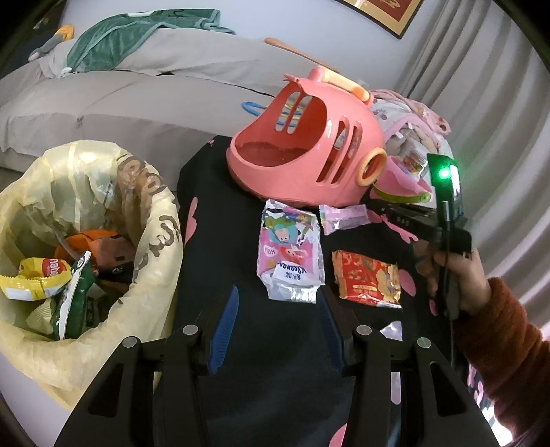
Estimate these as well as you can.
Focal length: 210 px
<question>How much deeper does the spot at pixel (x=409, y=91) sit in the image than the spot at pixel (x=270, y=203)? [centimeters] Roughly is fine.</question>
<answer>around 62cm</answer>
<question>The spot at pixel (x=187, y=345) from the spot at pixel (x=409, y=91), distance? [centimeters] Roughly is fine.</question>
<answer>around 143cm</answer>
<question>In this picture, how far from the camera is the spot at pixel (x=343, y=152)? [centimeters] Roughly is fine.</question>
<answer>around 21cm</answer>
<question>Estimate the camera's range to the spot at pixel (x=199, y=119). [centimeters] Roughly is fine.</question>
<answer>around 50cm</answer>
